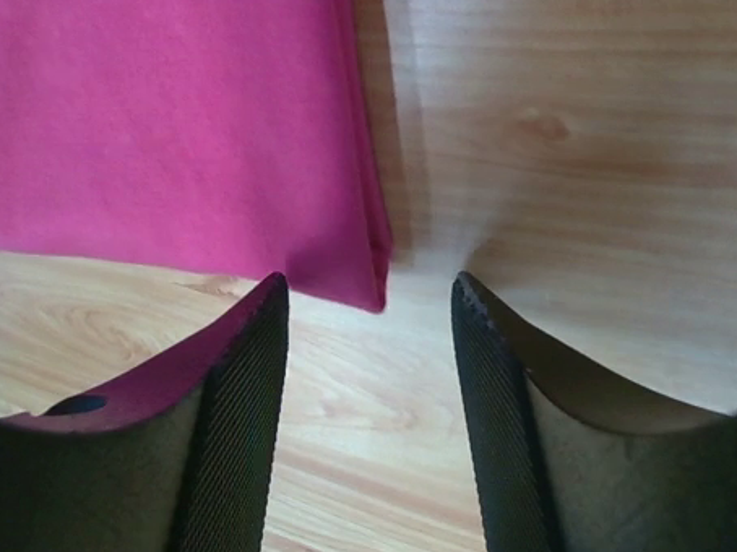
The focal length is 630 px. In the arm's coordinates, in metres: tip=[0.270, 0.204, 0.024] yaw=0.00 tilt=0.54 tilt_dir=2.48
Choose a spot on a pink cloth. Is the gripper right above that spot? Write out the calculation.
Pink cloth: at (111, 65)
Where the gripper would land: (375, 289)
Offset right in the picture: about -0.064 m
Offset up in the picture: about 0.048 m
Picture right, in the arm's axes = (cos(yaw), sin(yaw)) = (cos(0.00), sin(0.00)) = (1.000, 0.000)
Picture up, in the arm's axes = (-sin(yaw), cos(yaw)) = (0.000, 1.000)
Move = offset right * picture right + offset up * picture up = -0.064 * (1.000, 0.000) + 0.048 * (0.000, 1.000) = (-0.064, 0.048) m
Target = tip + move = (0.270, 0.204) + (-0.064, 0.048) = (0.206, 0.252) m
Length of the move = sqrt((-0.064)^2 + 0.048^2) = 0.080 m
Lined up (within 0.02 m)? 0.080 >= 0.02, so no
